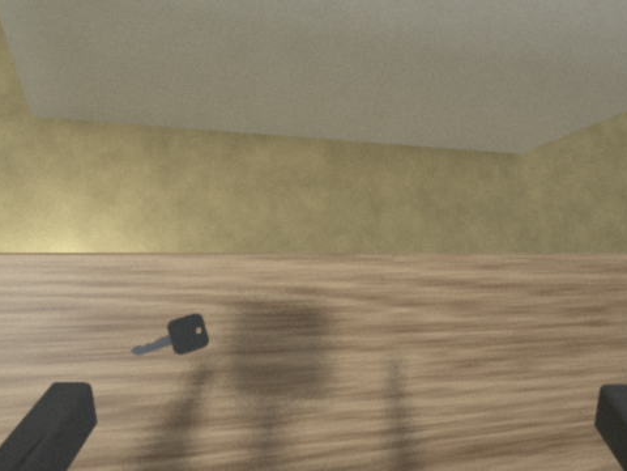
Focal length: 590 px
Seen from the camera, the key at [179, 336] lies at a depth of 36.0 centimetres.
The estimated depth of point [520, 132] from the camera is 120.7 centimetres.
The segment joining the key at [179, 336] and point [566, 97] has a length of 88.8 centimetres.
Point [566, 97] and point [504, 368] differ in depth, and the closer of them is point [504, 368].
Out of point [503, 301] and point [626, 206], closest to the camera is point [503, 301].
The camera is separated from point [221, 51] by 79.9 centimetres.
The distance from the camera to point [225, 261] is 38.0 centimetres.
Point [520, 132] and point [626, 206] are 46.4 centimetres apart.
